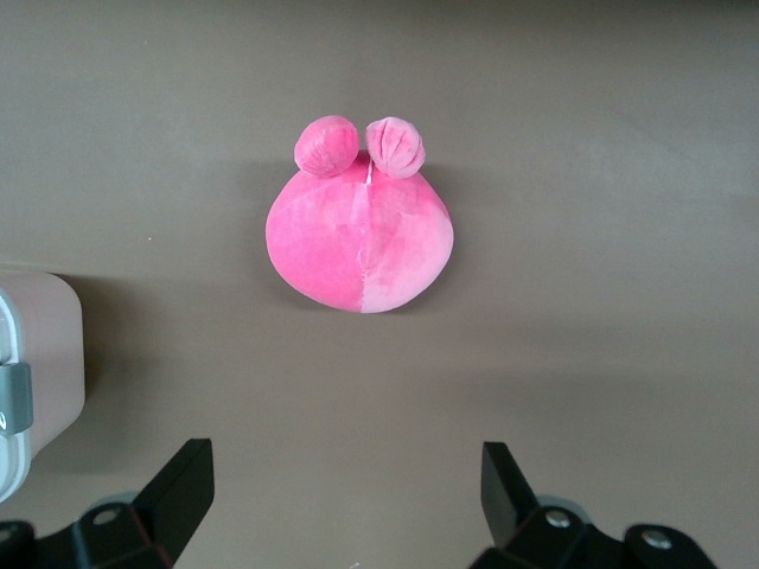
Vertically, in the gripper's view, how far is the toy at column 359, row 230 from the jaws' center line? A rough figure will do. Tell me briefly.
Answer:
You need 80 mm up.
